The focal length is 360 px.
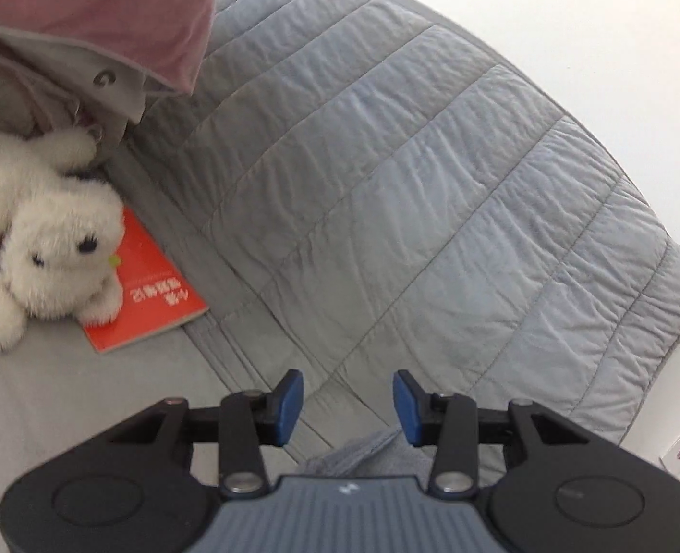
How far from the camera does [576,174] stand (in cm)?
43.9

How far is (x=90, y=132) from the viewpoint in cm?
41.8

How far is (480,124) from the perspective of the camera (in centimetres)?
47.5

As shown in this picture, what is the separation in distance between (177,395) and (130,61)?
1.177 ft

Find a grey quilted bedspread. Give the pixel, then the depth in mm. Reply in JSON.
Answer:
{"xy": [399, 170], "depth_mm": 470}

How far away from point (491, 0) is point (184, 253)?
2.573 ft

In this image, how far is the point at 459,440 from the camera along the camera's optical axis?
0.252ft

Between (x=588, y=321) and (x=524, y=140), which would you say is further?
(x=524, y=140)

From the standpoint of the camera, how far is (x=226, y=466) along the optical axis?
0.212 feet

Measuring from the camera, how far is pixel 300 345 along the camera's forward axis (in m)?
0.442

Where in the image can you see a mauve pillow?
(111, 6)

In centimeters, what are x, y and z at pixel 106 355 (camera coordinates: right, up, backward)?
(-22.5, -7.2, -28.7)

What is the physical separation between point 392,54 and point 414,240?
1.112 feet

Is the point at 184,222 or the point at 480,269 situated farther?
the point at 184,222

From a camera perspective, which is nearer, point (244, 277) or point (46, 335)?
point (46, 335)

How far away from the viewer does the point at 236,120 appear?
510mm

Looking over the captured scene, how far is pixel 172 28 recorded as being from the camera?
0.294 meters

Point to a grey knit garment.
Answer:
(365, 454)

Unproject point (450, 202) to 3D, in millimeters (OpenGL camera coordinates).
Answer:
(145, 98, -454)

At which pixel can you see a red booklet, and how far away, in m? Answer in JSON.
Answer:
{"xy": [150, 290], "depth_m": 0.383}

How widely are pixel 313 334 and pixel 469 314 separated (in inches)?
7.57

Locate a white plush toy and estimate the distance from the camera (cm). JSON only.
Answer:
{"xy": [48, 252], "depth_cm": 22.6}
